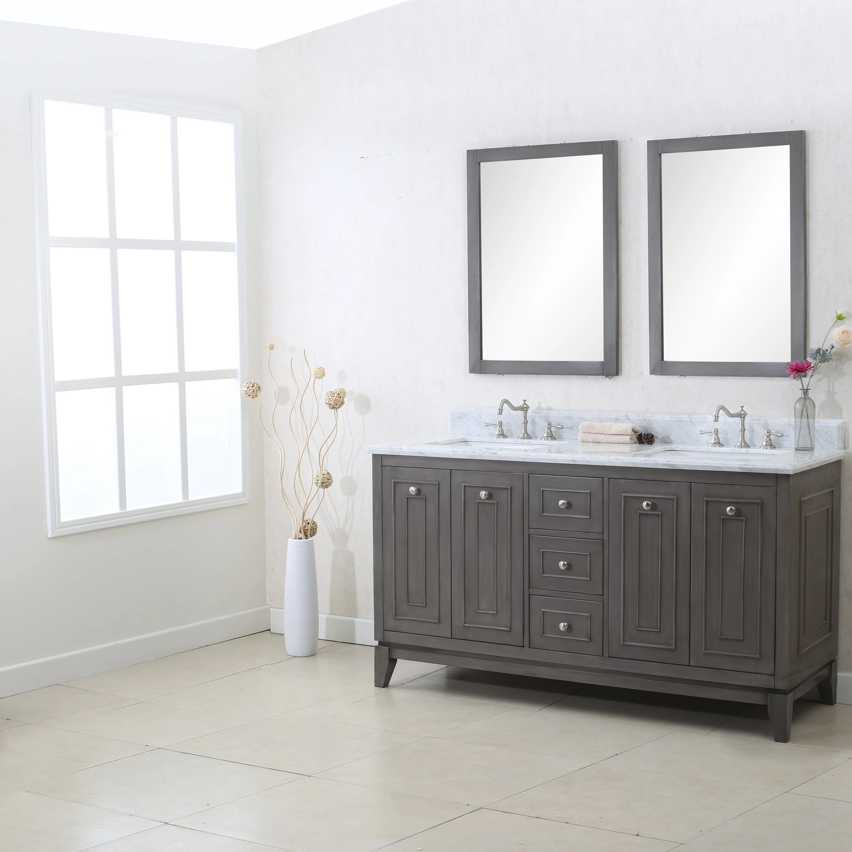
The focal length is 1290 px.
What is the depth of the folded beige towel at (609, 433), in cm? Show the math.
Endpoints: (579, 429), (640, 431)
Actual span ≈ 24.2 cm
Apparent span = sqrt((640 - 579)^2 + (431 - 429)^2) = 61 px
Depth = focal length * actual span / apparent span = 1290 * 24.2 / 61 = 511.8 cm
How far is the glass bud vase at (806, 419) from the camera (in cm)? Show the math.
Endpoints: (805, 388), (805, 451)
Actual span ≈ 23.3 cm
Apparent span = 451 - 388 = 63 px
Depth = focal length * actual span / apparent span = 1290 * 23.3 / 63 = 477.1 cm
